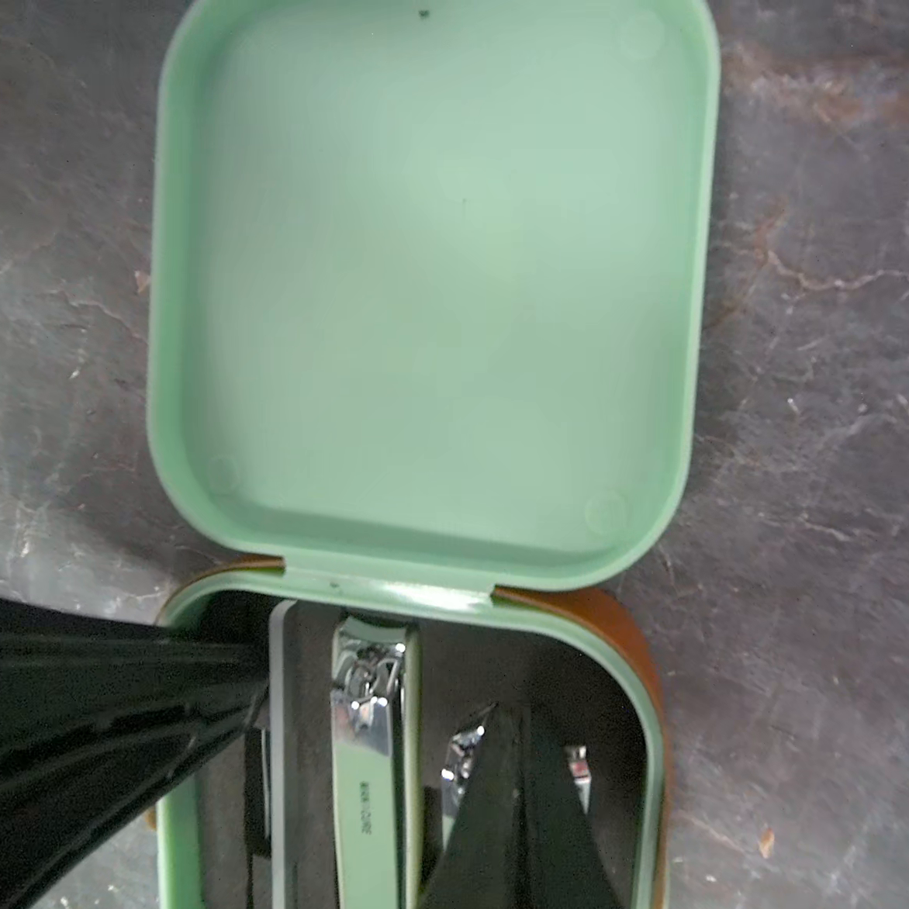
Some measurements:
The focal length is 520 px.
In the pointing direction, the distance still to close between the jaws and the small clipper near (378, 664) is 1.5cm.
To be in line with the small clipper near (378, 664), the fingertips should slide 3.0cm to the left.
